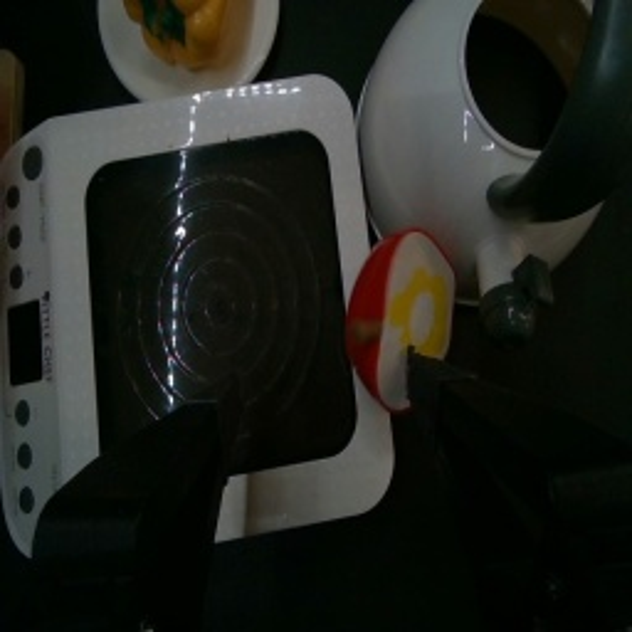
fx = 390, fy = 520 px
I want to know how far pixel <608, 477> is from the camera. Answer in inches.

Approximately 2.8 inches.

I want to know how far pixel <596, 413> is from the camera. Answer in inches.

Approximately 8.4 inches.

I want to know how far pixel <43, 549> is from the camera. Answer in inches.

Approximately 2.7 inches.

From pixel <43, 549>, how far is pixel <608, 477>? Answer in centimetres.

Approximately 10.4 centimetres.

